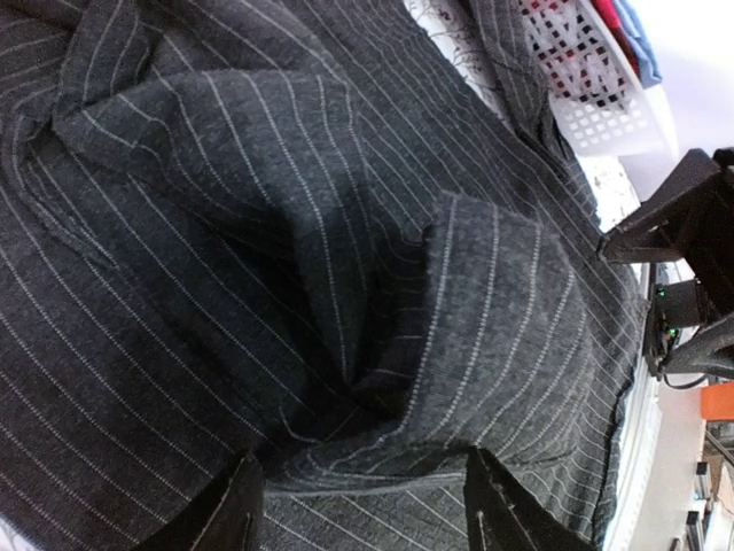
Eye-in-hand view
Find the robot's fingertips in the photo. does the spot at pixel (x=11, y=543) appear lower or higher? Lower.
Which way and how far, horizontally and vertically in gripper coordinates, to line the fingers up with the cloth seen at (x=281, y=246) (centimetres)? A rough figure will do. Left: 3 centimetres, then up: 4 centimetres.
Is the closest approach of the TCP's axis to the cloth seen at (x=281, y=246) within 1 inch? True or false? False.
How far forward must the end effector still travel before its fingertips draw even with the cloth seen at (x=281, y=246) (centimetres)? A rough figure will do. 6 centimetres.
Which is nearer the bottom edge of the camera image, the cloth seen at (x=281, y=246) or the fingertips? The fingertips.
